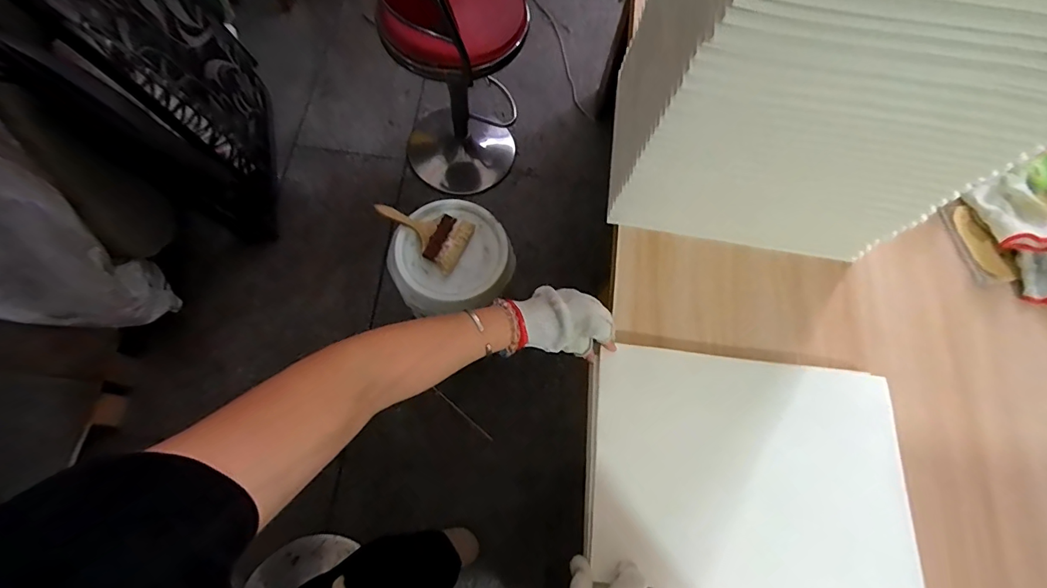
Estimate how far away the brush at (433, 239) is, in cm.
100.6
